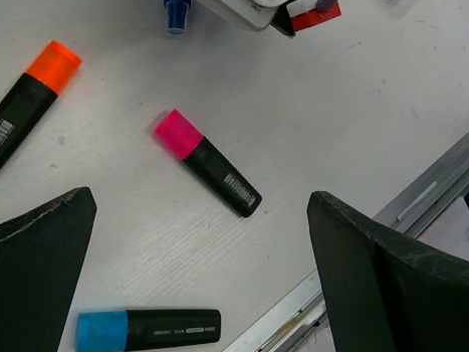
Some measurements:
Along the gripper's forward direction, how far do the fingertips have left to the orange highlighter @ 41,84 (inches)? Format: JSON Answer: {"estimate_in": 5.0}
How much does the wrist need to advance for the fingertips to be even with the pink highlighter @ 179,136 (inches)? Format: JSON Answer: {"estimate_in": 4.8}
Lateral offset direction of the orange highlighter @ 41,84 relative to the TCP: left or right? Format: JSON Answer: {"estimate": "left"}
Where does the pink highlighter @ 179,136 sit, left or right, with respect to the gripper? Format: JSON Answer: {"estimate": "left"}
